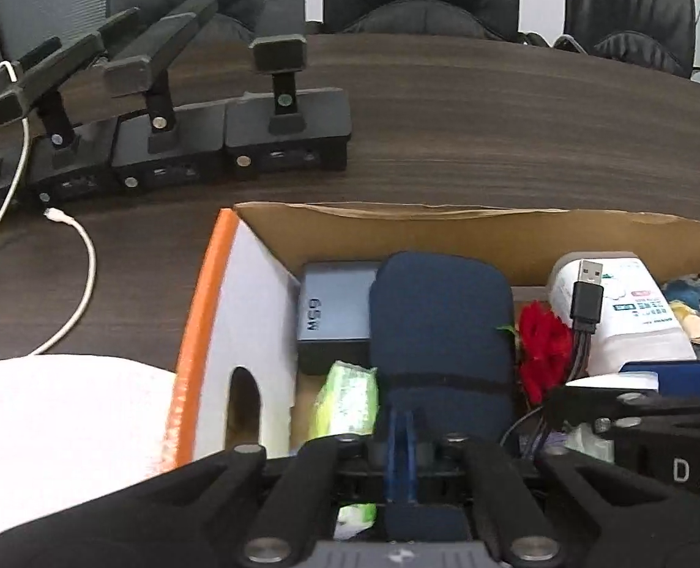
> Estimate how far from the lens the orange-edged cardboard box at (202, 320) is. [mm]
178 mm.
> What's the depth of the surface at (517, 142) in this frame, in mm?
399 mm.
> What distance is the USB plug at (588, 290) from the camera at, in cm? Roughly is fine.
19 cm.
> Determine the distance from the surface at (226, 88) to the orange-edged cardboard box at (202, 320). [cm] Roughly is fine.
40 cm.
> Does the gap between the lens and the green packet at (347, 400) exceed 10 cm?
Yes.
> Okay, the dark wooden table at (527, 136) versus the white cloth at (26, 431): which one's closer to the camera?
The white cloth.
